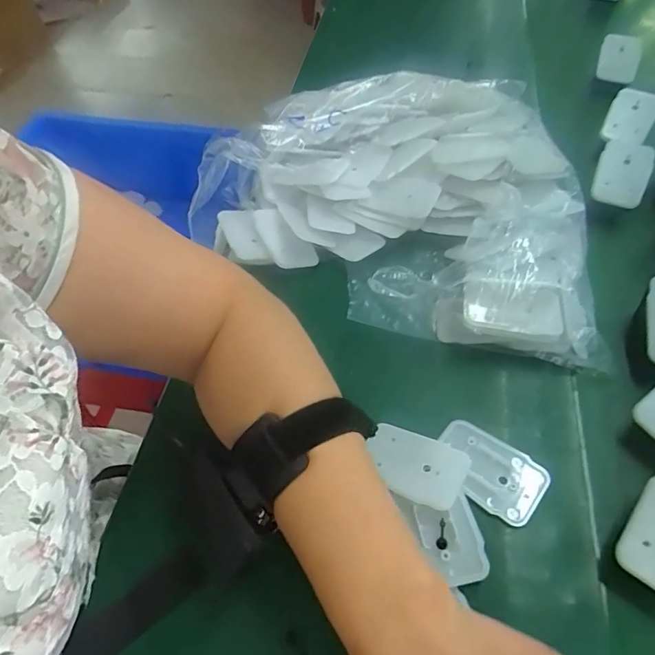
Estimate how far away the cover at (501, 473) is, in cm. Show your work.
Endpoints: (438, 437), (542, 498)
True size: about 7.7 cm
Apparent size = sqrt((542 - 438)^2 + (498 - 437)^2) = 121 px
Focal length: about 490 px
Depth = focal length * true size / apparent size = 490 * 7.7 / 121 = 31.2 cm
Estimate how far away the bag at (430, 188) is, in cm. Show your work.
Endpoints: (201, 159), (585, 235)
True size: about 34.3 cm
Apparent size = sqrt((585 - 201)^2 + (235 - 159)^2) = 391 px
Depth = focal length * true size / apparent size = 490 * 34.3 / 391 = 43.0 cm
